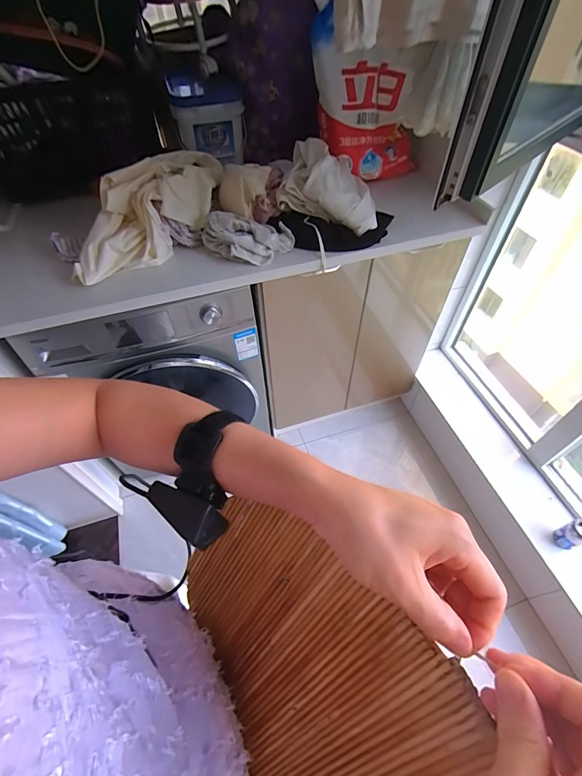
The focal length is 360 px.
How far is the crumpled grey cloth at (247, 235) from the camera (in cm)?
84.4
